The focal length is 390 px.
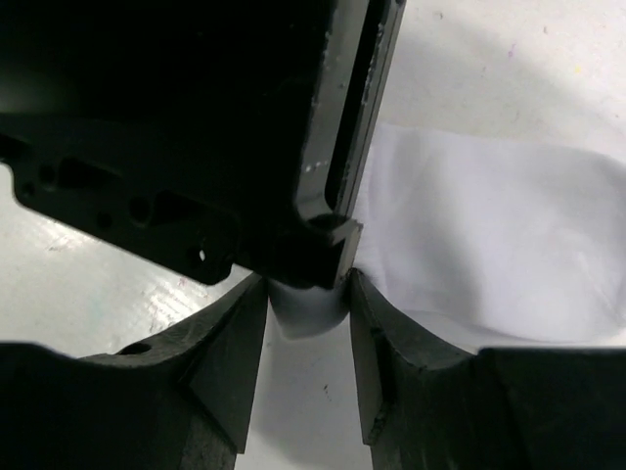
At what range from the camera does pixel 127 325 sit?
15.8cm

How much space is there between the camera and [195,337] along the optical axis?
0.084m

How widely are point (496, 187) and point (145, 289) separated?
0.157m

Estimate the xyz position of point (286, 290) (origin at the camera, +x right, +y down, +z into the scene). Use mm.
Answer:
(-12, 20, 137)

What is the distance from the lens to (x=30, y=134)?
0.064 metres

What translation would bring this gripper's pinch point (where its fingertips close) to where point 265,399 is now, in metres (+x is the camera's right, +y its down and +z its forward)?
(-0.017, 0.050, 0.008)

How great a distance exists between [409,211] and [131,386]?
137mm

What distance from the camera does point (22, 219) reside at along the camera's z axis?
0.527 ft

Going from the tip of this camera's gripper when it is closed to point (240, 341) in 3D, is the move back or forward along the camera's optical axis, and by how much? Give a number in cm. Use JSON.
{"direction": "back", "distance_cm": 4.9}

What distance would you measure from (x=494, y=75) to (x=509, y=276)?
0.090 metres

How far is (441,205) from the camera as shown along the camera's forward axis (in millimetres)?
167

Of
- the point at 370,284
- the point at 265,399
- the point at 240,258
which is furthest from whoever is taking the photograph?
the point at 265,399

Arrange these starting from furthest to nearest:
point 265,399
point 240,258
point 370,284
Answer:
1. point 265,399
2. point 370,284
3. point 240,258

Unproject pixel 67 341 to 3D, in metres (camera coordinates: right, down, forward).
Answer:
(-0.105, 0.045, 0.157)

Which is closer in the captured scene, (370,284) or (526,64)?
(370,284)

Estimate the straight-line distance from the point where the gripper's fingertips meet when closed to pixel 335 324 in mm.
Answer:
22

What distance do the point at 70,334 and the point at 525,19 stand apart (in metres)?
0.244

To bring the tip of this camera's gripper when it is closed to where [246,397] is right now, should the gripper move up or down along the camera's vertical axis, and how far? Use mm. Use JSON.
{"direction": "down", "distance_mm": 28}

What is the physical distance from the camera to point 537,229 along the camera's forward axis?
0.550 ft

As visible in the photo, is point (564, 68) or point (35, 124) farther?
point (564, 68)

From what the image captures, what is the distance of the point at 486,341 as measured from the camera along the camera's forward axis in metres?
0.163

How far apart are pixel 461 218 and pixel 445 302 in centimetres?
3.7

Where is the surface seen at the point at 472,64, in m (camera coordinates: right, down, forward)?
(0.069, -0.077, 0.173)

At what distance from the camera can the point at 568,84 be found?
6.85 inches

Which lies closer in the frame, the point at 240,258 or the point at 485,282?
the point at 240,258

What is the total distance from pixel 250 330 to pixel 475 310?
0.329 ft

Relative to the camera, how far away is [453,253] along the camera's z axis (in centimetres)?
16.5
